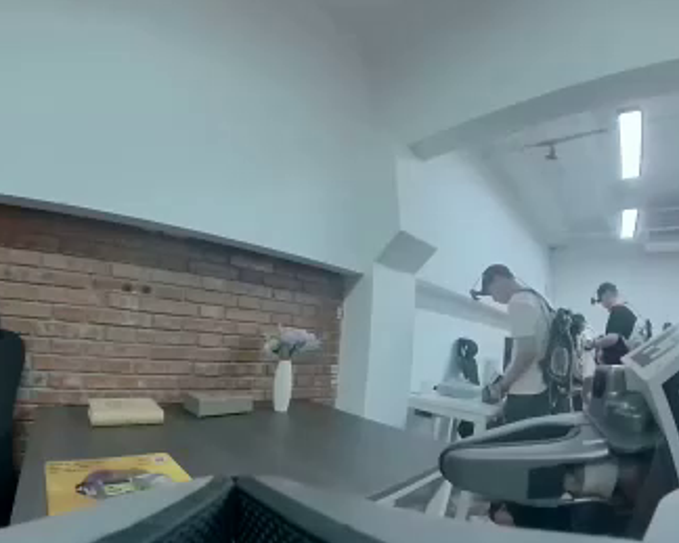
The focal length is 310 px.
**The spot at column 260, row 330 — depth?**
Maybe 1.4 m.

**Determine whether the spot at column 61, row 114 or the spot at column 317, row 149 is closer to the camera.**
The closer one is the spot at column 61, row 114.

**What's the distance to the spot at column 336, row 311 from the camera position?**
1.7 m, roughly.

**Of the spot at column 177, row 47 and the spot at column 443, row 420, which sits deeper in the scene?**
The spot at column 443, row 420.

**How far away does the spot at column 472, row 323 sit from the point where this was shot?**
I'd estimate 3.2 m.

